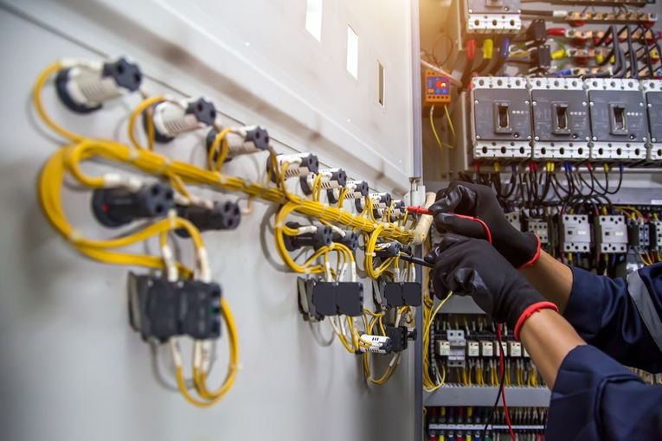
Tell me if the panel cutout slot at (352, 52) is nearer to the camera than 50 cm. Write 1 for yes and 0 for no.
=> 0
